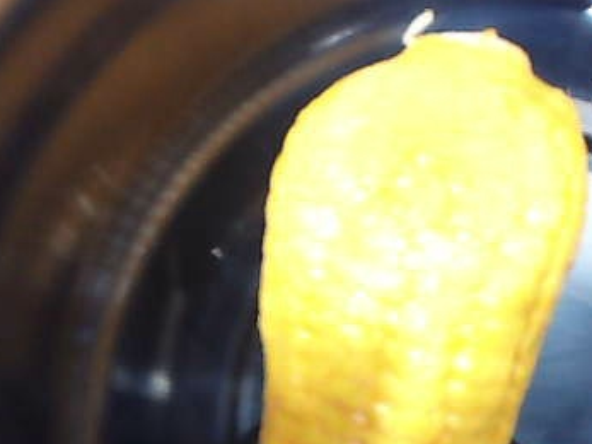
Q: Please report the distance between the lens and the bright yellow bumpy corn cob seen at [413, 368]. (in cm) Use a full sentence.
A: The camera is separated from the bright yellow bumpy corn cob seen at [413, 368] by 8.6 centimeters.
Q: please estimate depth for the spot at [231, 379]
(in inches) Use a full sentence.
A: The spot at [231, 379] appears at a camera distance of 7.2 inches.
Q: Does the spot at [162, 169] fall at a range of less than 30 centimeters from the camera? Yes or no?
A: Yes
